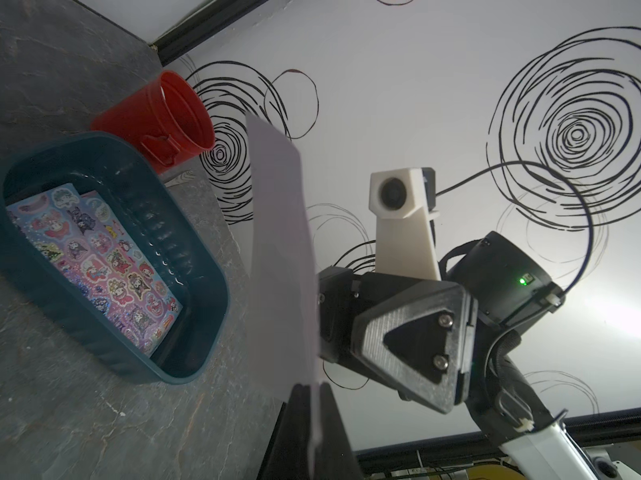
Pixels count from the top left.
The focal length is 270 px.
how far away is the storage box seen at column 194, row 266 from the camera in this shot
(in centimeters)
Depth: 36.8 centimeters.
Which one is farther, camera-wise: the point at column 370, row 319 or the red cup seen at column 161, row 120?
The red cup seen at column 161, row 120 is the farther one.
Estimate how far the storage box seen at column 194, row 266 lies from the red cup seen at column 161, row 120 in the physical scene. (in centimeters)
approx 17.7 centimeters
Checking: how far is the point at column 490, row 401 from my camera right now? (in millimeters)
Its depth is about 235 millimeters.
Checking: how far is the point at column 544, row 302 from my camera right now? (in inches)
8.8 inches.
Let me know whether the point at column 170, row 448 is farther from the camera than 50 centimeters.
No.
